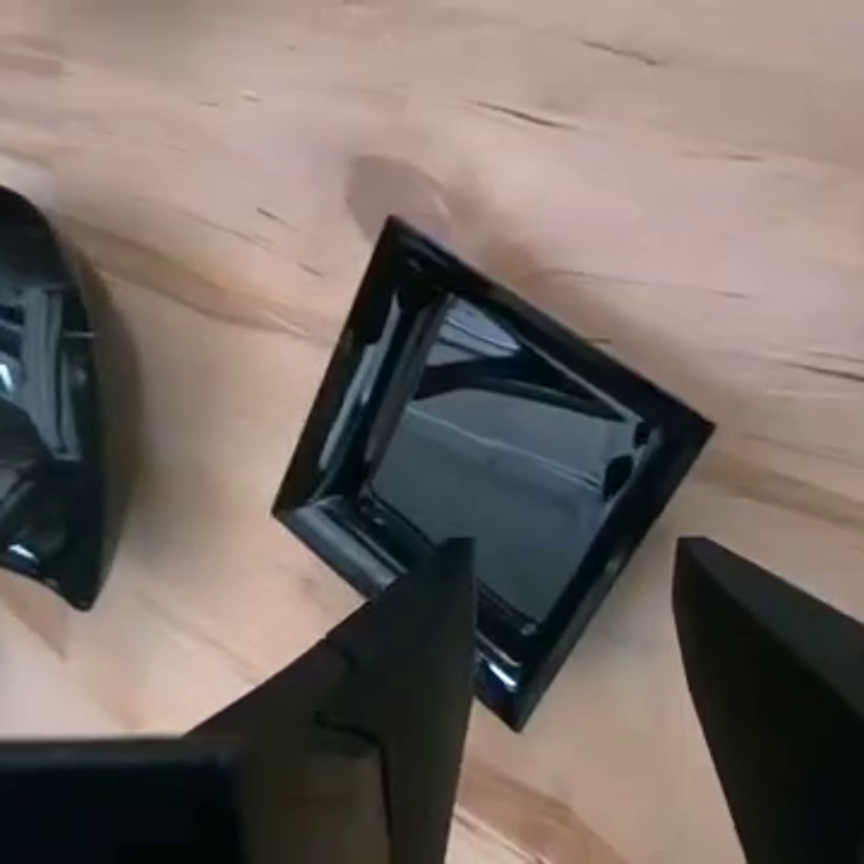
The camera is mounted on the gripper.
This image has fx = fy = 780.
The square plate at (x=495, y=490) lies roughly 0.031 m from the fingertips.
